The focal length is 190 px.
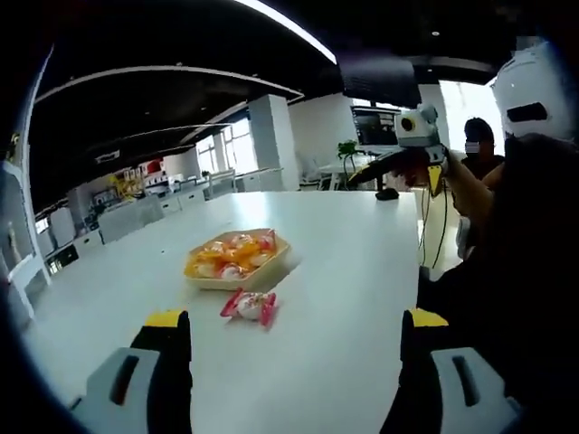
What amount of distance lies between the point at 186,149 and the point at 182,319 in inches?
257.45

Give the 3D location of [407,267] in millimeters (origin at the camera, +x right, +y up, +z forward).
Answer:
(181, -76, 265)

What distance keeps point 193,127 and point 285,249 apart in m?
6.016

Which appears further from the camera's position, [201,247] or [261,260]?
[201,247]

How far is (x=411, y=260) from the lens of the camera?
278mm

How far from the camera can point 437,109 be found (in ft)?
9.758

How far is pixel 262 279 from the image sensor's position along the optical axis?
0.983 ft

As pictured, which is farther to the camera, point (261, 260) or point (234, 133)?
point (234, 133)

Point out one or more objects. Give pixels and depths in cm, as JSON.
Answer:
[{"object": "wrapped marshmallow", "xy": [250, 306], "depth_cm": 21.1}, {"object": "filled bowl", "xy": [237, 258], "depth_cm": 32.3}, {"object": "table", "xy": [353, 262], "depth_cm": 31.1}]

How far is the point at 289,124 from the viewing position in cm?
431.4

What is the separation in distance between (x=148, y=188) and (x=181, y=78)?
18.014 ft

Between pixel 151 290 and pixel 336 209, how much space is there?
0.555 m

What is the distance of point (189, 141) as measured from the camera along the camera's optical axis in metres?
5.020

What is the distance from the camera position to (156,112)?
280.6 cm

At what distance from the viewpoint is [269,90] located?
372.8 centimetres

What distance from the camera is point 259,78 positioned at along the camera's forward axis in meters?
2.927

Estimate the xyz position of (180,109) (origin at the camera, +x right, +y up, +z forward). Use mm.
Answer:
(-2645, 2532, 3247)

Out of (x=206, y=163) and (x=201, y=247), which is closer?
(x=201, y=247)
